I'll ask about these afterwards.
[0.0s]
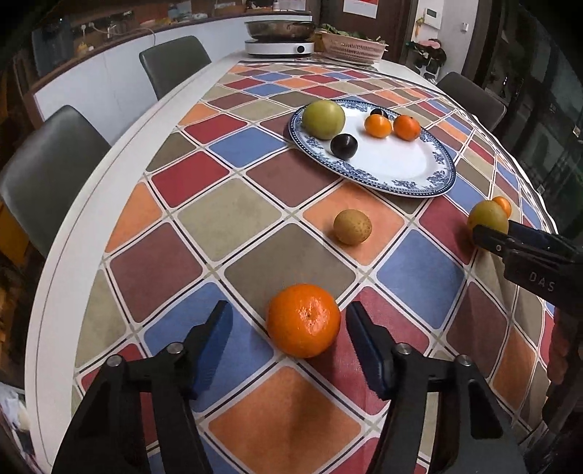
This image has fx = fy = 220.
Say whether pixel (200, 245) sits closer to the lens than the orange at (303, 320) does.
Nope.
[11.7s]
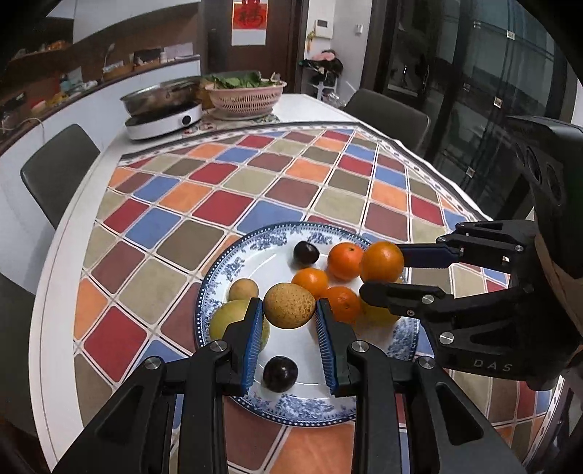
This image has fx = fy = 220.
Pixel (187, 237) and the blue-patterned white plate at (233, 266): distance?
Straight line: 3.4 in.
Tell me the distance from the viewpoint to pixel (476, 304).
Pixel (476, 304) sits about 3.0 in away.
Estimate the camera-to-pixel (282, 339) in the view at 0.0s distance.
I'd say 4.2 in.
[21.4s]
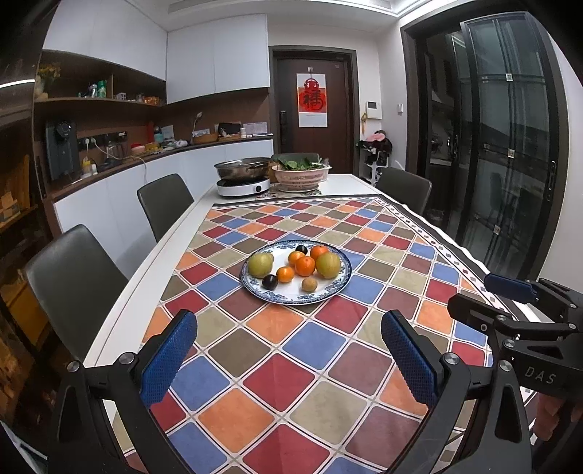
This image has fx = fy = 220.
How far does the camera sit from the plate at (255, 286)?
Roughly 15.7 in from the viewpoint.
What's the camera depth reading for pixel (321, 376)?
It's 9.8 in away.
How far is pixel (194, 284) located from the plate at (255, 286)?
5.4 in or so.
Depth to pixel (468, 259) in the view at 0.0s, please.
Roughly 6.4 in.
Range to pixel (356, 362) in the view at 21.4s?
That's 10.3 in.
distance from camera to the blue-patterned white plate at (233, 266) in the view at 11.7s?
Depth: 9.0 in.
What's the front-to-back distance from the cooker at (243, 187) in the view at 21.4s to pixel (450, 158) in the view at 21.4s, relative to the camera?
Close to 47.3 in.
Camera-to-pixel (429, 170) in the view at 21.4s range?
Around 70.3 in.
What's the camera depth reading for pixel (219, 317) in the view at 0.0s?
It's about 3.9 in away.
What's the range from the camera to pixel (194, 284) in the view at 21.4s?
Approximately 16.8 in.
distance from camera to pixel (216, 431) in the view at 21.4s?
Close to 7.1 in.
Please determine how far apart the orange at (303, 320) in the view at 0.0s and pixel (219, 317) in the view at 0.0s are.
I get 1.6 in.
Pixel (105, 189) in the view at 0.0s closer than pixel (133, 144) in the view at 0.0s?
Yep.
